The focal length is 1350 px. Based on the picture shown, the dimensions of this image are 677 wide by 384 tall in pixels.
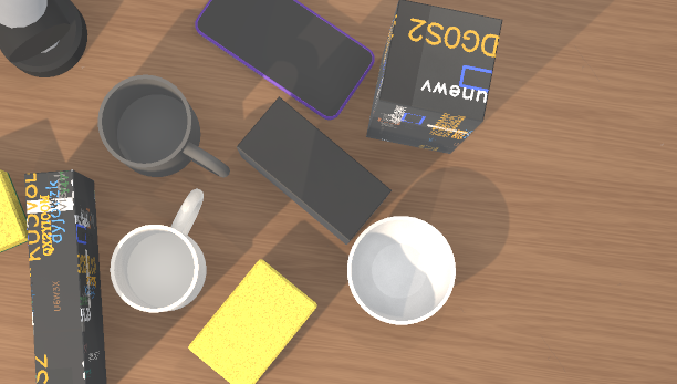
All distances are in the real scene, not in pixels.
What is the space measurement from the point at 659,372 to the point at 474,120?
12.95 inches

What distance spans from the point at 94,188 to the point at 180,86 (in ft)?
0.360

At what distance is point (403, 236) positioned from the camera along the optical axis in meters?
1.103

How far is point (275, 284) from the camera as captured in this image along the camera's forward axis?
3.537ft

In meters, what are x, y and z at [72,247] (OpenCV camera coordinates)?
(-0.198, 0.041, 1.006)

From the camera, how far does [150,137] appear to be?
110.9 cm

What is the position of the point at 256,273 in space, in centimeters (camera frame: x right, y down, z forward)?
(-6.6, 6.5, 107.8)

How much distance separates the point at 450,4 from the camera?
1127 millimetres

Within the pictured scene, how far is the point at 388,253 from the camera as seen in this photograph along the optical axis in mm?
1106

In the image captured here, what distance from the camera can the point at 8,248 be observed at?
109.5cm

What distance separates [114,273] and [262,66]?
0.214 metres

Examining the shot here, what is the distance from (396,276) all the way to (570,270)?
0.471 feet

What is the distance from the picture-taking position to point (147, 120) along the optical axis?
1110mm

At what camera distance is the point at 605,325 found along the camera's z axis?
43.66 inches

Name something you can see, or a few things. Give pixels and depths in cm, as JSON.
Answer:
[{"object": "box", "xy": [434, 76], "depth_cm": 90.2}, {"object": "mug", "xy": [160, 262], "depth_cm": 110.2}, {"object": "phone", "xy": [284, 42], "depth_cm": 111.3}, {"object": "sponge", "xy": [252, 327], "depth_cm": 107.5}]
